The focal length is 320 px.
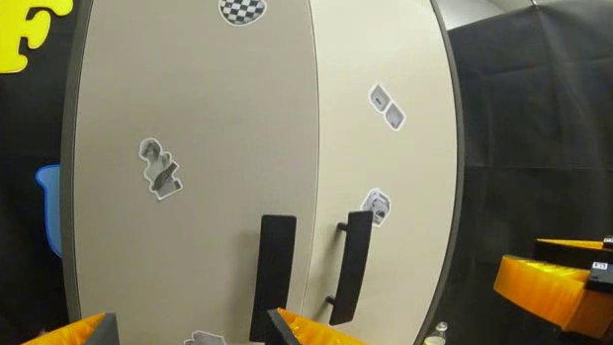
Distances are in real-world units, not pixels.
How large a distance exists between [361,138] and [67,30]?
0.877 meters

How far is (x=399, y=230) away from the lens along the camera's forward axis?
0.363 m

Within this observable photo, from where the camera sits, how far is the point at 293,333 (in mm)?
127

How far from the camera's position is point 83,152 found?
0.260 meters

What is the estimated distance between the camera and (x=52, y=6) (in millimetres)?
591

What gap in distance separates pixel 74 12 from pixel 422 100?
3.101ft

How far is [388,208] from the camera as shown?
13.96 inches

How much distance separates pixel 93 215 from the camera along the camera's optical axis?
0.261m

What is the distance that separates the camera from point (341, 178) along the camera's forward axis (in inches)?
12.92

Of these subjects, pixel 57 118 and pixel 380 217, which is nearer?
pixel 380 217

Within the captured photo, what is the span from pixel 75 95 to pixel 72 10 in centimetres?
72.0

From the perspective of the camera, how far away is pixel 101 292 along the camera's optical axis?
0.260m

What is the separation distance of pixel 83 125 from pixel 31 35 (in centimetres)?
72.4

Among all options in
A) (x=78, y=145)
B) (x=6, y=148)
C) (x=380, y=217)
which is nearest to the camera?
(x=78, y=145)

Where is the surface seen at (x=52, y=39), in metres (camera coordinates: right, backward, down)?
(-0.676, -0.604, -0.450)

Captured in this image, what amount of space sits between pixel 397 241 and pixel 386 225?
0.031m

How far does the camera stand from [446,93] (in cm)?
40.4

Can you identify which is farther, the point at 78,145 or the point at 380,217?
the point at 380,217

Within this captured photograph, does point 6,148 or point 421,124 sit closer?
point 421,124

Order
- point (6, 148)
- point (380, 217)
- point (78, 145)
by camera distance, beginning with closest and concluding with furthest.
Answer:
1. point (78, 145)
2. point (380, 217)
3. point (6, 148)

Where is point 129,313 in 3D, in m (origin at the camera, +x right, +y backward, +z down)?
(-0.174, -0.267, 0.177)

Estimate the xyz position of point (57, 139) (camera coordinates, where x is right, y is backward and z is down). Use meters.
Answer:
(-0.633, -0.629, -0.099)

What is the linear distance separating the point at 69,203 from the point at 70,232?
0.121 ft
